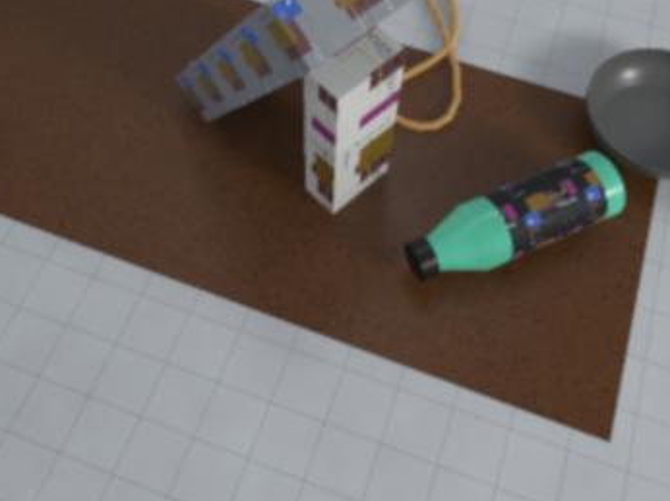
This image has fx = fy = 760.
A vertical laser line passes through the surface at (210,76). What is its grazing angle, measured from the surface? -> approximately 0°
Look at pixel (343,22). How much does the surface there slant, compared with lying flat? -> approximately 34°
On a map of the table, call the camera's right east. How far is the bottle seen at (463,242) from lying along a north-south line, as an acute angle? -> approximately 62°
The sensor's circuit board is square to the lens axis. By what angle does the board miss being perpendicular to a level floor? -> approximately 65°
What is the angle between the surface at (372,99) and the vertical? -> approximately 0°
